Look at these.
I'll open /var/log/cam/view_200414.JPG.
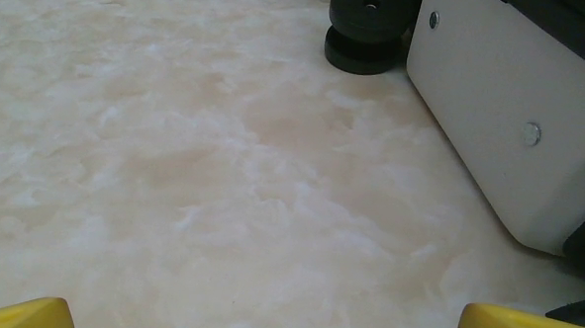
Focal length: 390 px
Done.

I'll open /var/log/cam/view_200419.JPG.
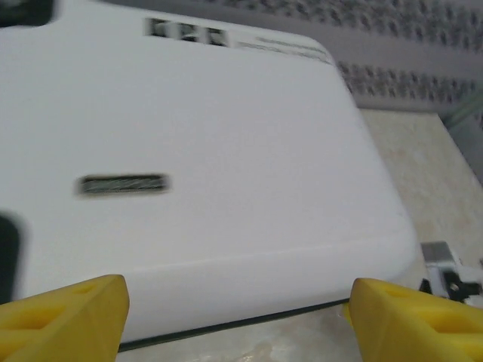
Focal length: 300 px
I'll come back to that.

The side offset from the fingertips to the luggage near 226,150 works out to 1.0 cm to the left.
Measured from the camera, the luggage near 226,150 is 23.2 cm away.
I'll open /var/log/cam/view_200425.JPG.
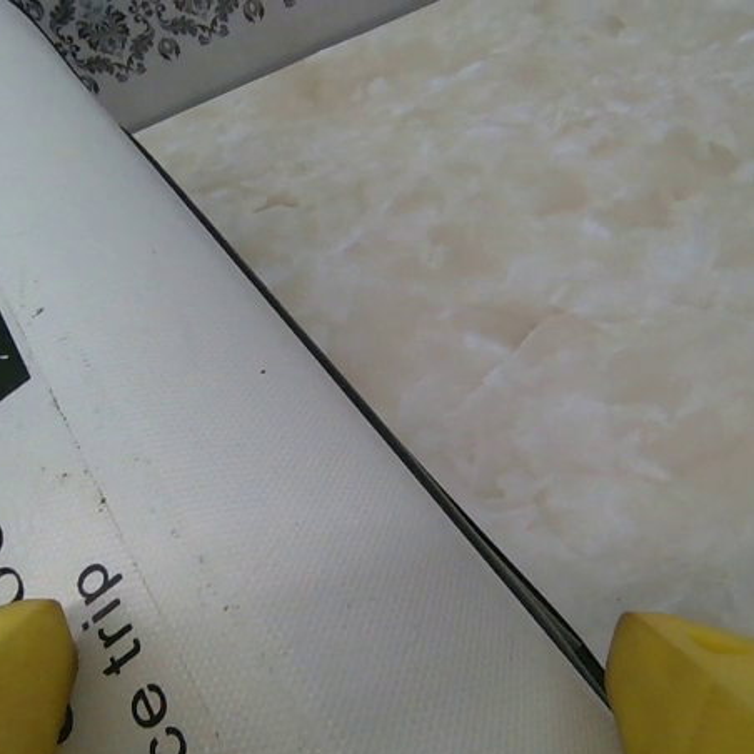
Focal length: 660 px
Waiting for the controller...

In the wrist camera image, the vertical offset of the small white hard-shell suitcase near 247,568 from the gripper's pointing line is 0.8 cm up.
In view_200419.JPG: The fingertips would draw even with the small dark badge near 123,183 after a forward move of 10.5 cm.
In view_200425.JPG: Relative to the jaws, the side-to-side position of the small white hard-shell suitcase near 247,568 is 1.4 cm to the left.
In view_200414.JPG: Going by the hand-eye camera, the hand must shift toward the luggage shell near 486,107 up.
